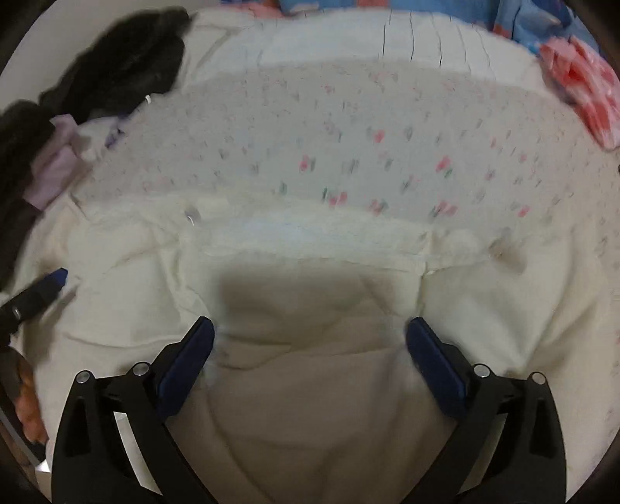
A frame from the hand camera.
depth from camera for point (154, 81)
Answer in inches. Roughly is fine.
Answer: 14 inches
